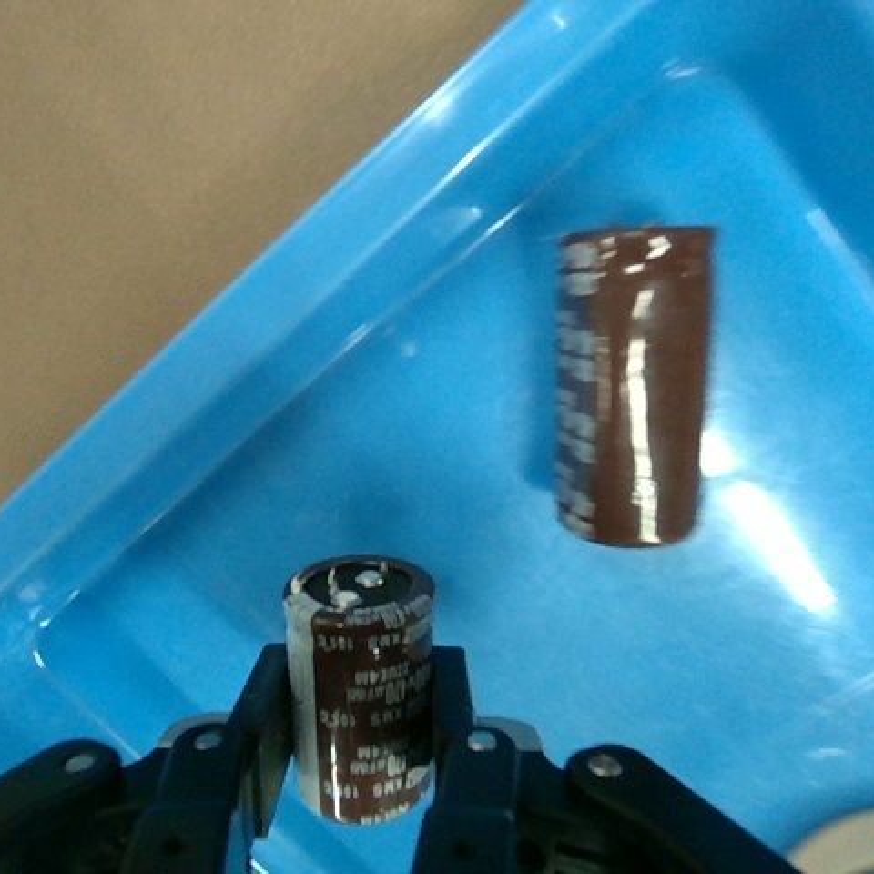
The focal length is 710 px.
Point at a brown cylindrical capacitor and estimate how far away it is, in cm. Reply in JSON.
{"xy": [638, 286], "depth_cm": 12.4}
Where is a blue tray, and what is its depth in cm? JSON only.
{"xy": [357, 401], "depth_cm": 16.3}
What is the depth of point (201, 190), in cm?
15.4
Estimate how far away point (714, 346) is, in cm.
15.5
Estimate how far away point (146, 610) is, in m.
0.180
